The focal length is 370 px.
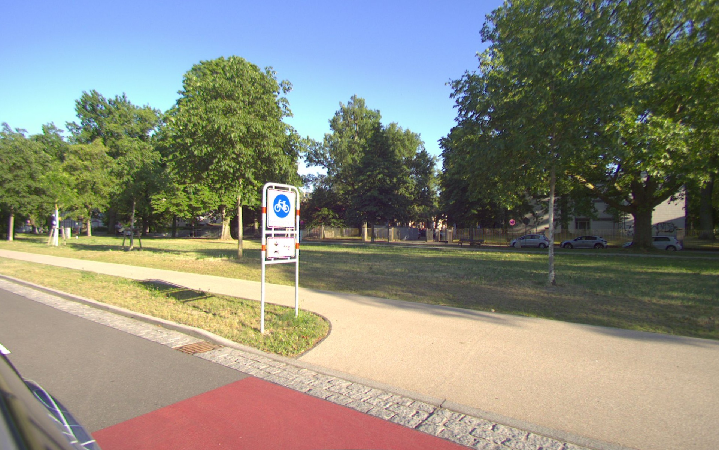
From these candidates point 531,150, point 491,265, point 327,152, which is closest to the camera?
point 531,150

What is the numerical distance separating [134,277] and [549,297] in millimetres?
12739

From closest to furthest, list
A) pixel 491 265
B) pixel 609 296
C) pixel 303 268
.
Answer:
pixel 609 296
pixel 303 268
pixel 491 265

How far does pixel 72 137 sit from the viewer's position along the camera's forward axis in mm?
64065

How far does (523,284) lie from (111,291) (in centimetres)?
1085

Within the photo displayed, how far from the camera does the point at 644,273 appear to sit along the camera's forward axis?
1332cm

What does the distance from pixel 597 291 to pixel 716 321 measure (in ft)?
8.34

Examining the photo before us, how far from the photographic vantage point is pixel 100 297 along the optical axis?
30.3 ft

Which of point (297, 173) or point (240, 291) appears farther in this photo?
point (297, 173)

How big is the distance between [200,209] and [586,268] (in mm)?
32190

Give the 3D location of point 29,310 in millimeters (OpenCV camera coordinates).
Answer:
(-7047, 1827, 8109)

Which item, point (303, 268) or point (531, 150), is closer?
point (531, 150)

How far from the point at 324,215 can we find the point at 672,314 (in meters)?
53.3

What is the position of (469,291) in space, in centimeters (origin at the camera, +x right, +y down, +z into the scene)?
(265, 151, 856)

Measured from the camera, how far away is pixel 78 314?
25.4ft

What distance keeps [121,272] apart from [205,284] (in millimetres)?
5973

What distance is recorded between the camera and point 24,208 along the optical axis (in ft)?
96.8

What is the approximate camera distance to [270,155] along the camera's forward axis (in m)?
12.8

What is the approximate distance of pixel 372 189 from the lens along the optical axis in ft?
125

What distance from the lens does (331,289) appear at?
9.69 m

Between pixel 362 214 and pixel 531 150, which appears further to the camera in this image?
pixel 362 214

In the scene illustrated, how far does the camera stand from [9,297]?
9.60m

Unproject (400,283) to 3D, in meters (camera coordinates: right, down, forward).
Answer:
(1.27, 1.58, 10.15)
